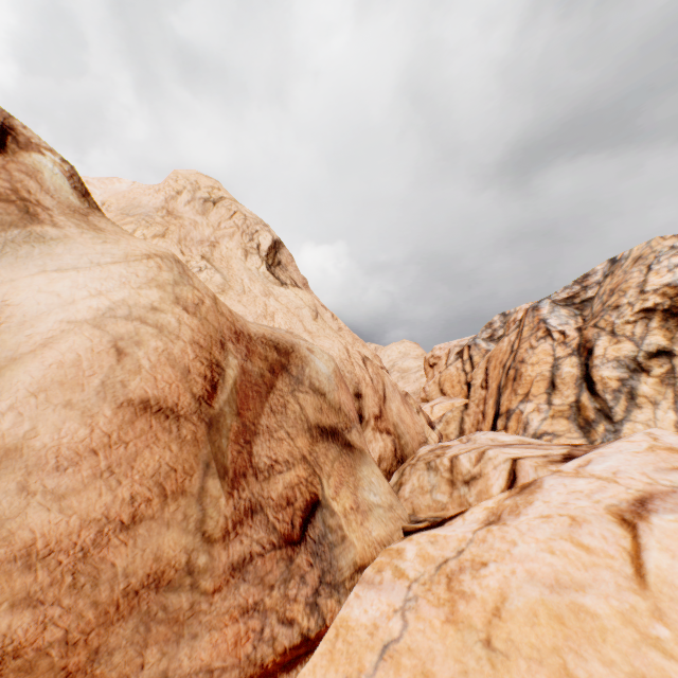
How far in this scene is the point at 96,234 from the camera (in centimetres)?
574

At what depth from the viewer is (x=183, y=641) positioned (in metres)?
3.88

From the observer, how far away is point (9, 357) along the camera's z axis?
12.8ft

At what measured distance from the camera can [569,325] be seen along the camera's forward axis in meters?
19.2

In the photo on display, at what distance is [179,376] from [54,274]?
7.67ft

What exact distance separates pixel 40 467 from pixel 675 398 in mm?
18371

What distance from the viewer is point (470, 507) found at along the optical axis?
20.6 feet

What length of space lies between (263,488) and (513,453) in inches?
194

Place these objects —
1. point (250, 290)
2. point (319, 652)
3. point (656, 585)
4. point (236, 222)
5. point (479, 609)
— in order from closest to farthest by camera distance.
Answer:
point (656, 585), point (479, 609), point (319, 652), point (250, 290), point (236, 222)

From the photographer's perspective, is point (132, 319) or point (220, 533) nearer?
point (220, 533)

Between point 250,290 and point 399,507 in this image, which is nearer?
point 399,507

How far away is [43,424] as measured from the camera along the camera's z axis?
3.67 m

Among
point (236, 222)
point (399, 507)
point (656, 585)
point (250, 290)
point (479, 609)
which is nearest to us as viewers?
point (656, 585)

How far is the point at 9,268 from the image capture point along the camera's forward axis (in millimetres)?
4758

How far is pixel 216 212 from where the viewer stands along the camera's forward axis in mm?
14109

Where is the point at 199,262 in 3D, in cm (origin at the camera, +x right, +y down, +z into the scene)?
(-517, -285, 1258)

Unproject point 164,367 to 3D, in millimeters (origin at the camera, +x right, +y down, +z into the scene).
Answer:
(-2319, 374, 4512)

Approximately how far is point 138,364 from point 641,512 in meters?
6.55

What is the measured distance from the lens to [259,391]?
6.40m

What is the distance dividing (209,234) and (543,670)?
14565mm

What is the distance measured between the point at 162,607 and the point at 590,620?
4.64 m

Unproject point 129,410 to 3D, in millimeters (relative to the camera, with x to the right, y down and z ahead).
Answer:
(-2529, 864, 4098)

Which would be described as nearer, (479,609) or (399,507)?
(479,609)
